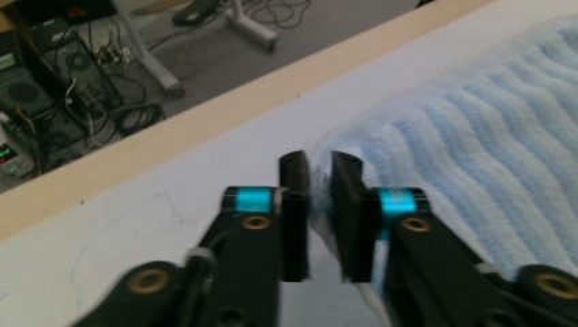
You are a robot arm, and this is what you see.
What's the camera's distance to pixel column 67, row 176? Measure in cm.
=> 25.7 cm
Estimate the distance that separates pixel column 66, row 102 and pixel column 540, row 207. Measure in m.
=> 1.487 m
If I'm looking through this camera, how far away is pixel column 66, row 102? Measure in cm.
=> 119.0 cm
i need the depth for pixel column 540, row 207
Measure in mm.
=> 172 mm
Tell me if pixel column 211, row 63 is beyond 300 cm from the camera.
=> no
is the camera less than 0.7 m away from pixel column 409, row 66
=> yes
